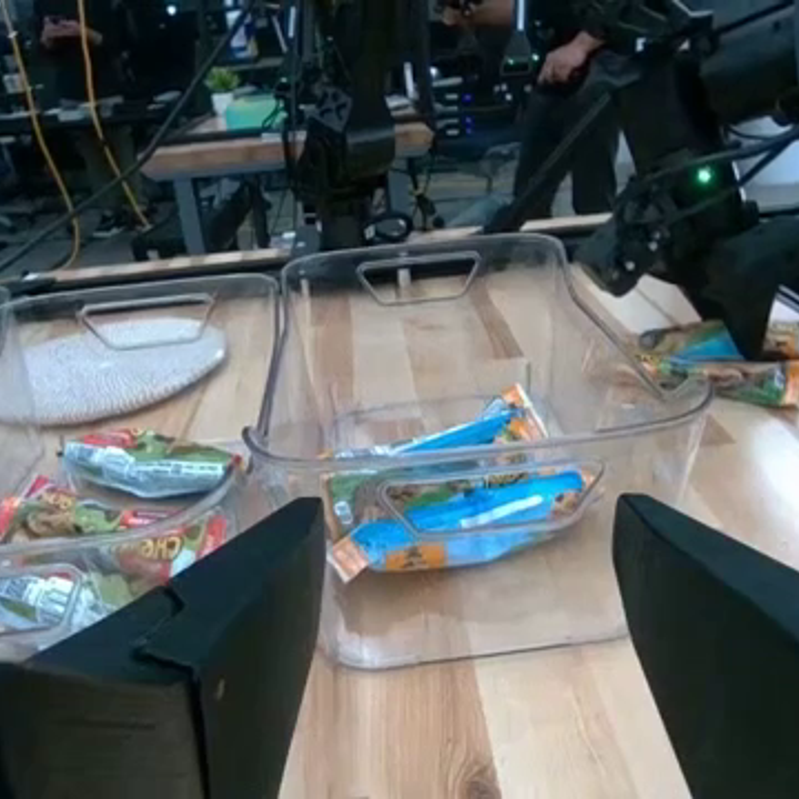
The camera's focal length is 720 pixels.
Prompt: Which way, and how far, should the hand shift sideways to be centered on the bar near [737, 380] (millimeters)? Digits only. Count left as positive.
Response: -200

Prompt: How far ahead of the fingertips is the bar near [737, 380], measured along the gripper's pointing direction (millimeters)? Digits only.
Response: 345

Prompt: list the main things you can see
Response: Clear plastic bins, snack packets, a round whitish textured mat or plate, black gripper jaws, robot arms, wooden tables, cables, a potted plant and people in the background.

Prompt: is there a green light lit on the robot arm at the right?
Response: yes, it's lit

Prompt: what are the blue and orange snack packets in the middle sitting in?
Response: a clear plastic bin

